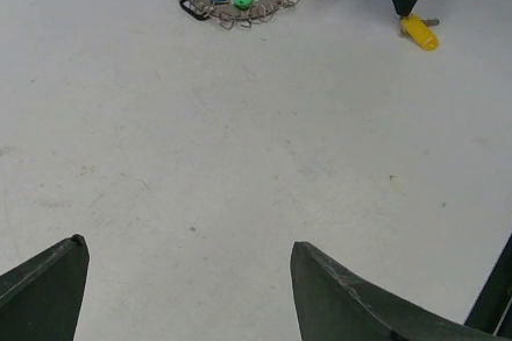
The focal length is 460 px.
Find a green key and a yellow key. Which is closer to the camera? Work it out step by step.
Green key: pixel (243, 0), depth ≈ 55.7 cm
Yellow key: pixel (417, 29), depth ≈ 50.1 cm
Comparison: 50.1 < 55.7
Answer: yellow key
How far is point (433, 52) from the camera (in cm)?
49.9
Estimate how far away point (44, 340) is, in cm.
11.2
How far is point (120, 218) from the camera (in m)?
0.422
